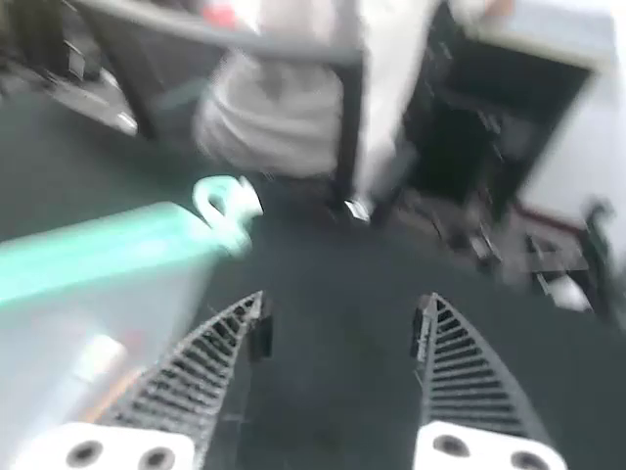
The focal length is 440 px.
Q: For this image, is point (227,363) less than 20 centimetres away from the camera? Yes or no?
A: Yes
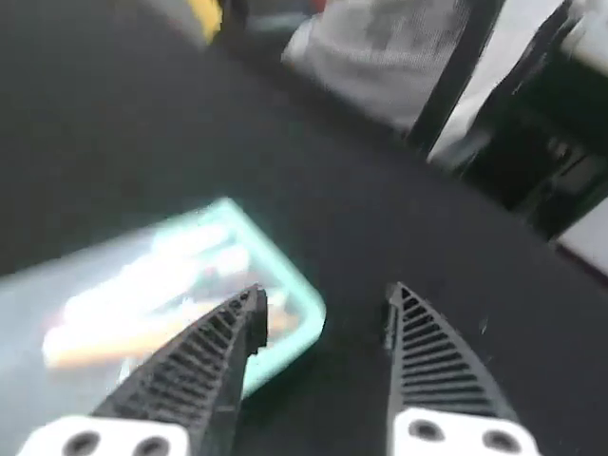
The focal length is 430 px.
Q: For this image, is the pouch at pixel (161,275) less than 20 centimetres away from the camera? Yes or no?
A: No
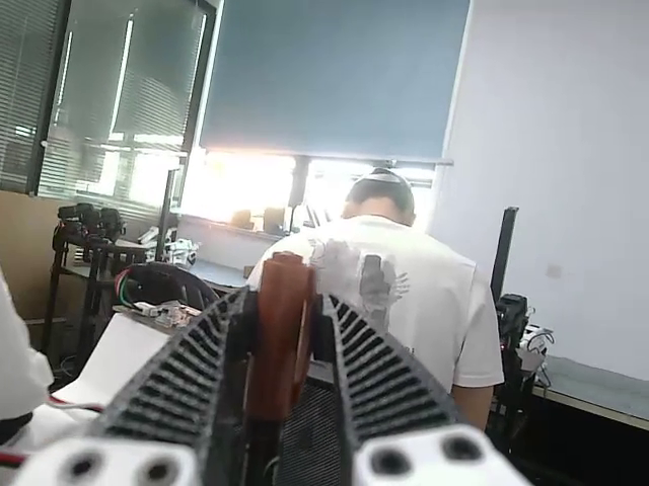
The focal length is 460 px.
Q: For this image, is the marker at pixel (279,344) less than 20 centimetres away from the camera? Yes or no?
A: Yes
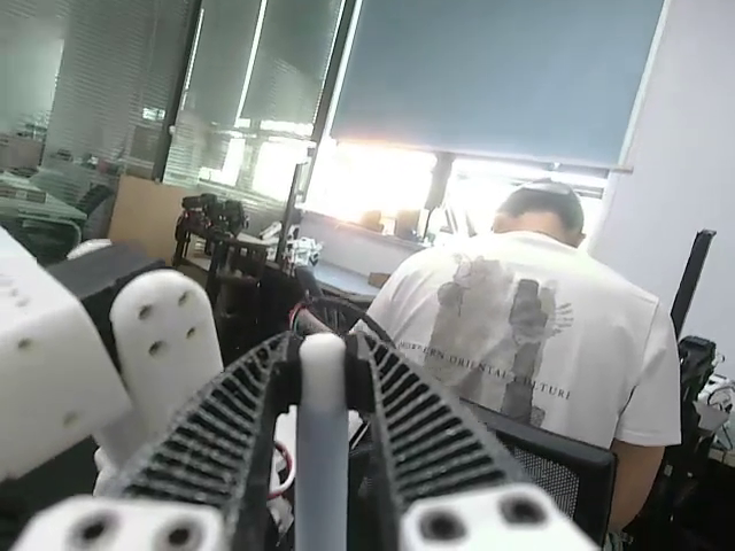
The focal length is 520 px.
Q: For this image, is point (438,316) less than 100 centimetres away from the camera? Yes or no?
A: Yes
